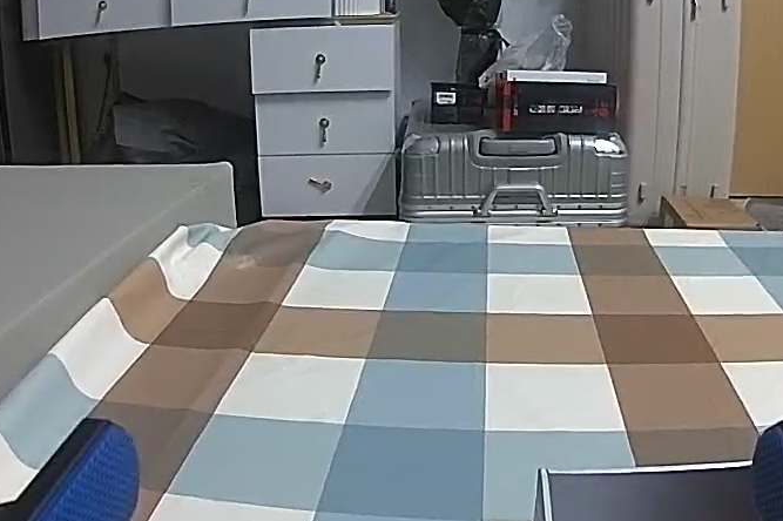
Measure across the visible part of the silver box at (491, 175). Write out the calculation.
Actual span ≈ 46.6 cm
Edges: (401, 173), (626, 178)
Span in pixels = √((626 - 401)² + (178 - 173)²) = 225 px
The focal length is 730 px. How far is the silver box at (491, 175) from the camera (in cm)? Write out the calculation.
Distance = focal length · actual span / span in pixels = 730 · 46.6 / 225 = 151.2 cm
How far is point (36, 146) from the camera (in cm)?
178.0
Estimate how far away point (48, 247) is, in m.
0.400
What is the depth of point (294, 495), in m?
0.267
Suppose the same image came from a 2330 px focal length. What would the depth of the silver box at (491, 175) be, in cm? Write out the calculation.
Distance = focal length · actual span / span in pixels = 2330 · 46.6 / 225 = 482.6 cm
